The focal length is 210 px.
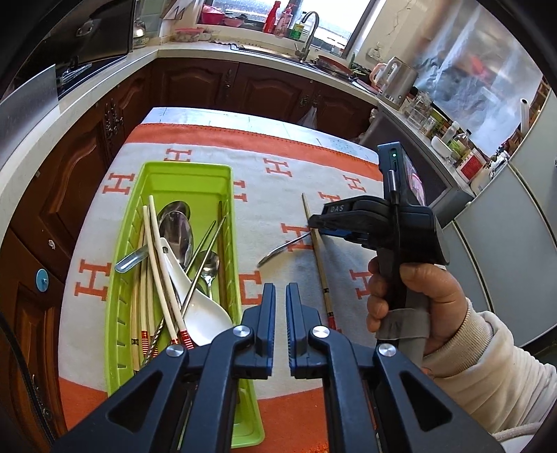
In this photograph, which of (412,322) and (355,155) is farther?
(355,155)

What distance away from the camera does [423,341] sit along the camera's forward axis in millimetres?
129

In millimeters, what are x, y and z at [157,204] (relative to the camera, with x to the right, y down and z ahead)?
(-156, -41, 247)

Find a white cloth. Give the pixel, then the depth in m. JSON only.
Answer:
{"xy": [278, 194], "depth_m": 0.330}

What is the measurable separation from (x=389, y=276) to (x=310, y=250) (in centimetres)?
13.0

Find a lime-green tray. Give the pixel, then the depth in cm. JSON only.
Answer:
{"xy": [222, 181], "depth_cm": 27.3}

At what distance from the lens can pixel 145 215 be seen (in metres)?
0.201

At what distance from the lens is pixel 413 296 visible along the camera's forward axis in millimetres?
147

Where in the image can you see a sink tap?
(306, 48)

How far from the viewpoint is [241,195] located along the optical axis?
305 mm

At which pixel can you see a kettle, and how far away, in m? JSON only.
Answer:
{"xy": [397, 81], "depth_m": 0.814}

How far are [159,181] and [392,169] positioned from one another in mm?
277

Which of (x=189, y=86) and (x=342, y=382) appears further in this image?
(x=189, y=86)

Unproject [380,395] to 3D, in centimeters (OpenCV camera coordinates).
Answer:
(3.4, 5.3, 5.0)

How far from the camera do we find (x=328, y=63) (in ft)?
2.866

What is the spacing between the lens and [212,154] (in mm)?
339

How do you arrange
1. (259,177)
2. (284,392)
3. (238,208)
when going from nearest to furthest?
(284,392) < (238,208) < (259,177)

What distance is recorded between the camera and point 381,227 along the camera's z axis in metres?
0.162

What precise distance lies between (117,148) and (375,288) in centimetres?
70.7

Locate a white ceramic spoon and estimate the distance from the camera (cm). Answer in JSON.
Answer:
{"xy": [195, 296], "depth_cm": 18.7}

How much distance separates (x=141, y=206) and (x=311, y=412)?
30.3 cm

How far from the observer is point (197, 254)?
21.9 centimetres

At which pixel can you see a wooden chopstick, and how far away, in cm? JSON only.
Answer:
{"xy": [319, 251], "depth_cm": 28.7}
